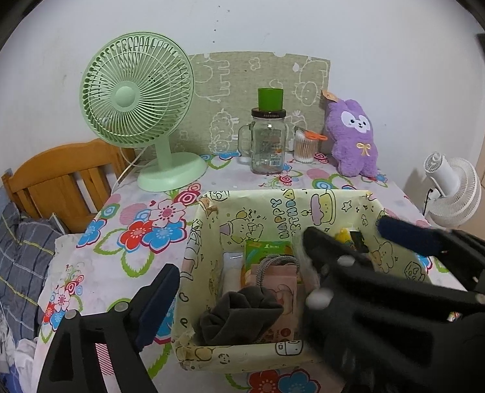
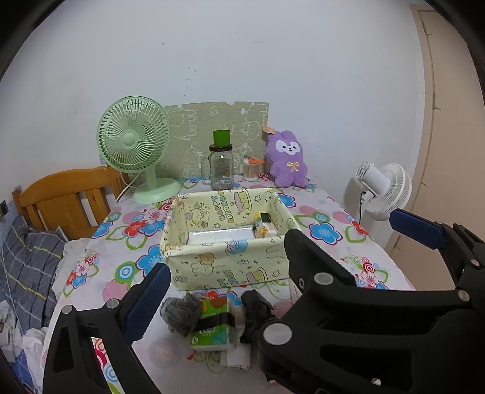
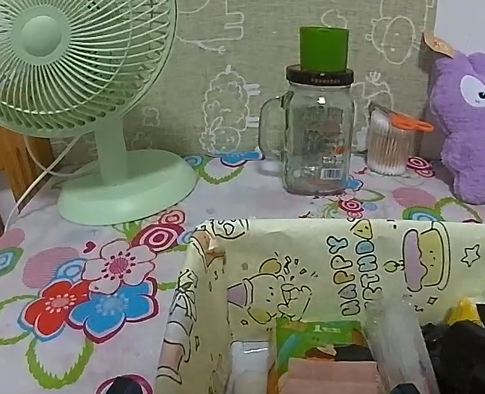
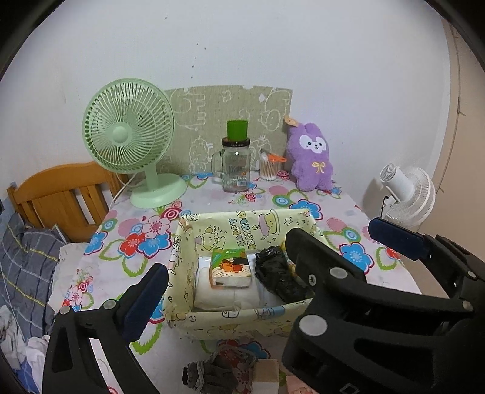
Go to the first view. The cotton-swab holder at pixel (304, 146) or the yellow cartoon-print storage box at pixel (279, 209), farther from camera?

cotton-swab holder

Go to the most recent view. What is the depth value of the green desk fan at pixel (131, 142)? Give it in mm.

299

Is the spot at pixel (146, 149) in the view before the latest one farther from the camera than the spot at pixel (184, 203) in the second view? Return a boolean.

True

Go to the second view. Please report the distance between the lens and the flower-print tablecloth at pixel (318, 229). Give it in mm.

410

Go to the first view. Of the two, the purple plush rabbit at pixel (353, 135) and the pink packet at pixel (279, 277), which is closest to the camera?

pink packet

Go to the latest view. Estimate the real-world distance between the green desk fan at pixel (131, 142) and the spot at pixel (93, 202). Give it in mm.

462

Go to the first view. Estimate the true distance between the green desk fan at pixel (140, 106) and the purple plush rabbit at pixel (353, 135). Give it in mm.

449

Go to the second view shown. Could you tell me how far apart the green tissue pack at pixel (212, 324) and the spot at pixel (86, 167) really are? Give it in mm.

792

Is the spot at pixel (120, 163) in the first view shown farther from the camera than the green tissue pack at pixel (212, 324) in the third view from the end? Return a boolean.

True

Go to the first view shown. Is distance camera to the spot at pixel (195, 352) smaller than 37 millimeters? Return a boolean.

False

